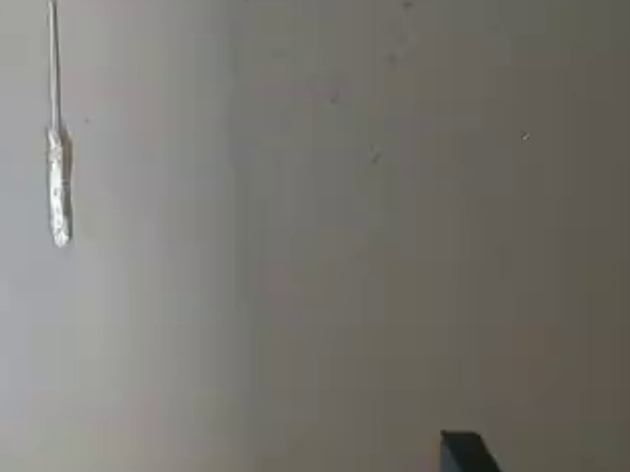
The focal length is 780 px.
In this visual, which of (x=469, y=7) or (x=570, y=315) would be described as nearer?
(x=469, y=7)

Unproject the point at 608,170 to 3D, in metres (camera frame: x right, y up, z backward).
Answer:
(0.215, 0.049, -0.590)

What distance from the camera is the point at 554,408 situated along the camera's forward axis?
62.7 cm

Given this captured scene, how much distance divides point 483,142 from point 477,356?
165 millimetres

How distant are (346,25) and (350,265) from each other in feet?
0.596

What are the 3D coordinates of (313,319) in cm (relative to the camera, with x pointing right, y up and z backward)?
(-0.2, -6.4, -61.6)

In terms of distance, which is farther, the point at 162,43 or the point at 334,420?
the point at 334,420

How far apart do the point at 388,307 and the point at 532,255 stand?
0.114m

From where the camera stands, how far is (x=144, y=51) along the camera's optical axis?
0.576 meters

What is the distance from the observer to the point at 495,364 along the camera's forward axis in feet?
2.037

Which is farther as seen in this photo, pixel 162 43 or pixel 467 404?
pixel 467 404

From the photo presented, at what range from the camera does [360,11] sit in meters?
0.568

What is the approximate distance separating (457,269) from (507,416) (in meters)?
0.123

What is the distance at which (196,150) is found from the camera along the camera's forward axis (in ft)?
1.939

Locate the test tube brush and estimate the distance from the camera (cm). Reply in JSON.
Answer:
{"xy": [57, 136], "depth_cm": 58.9}

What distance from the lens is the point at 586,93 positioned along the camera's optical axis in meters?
0.578

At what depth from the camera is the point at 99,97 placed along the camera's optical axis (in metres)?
0.584

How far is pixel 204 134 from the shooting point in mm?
588
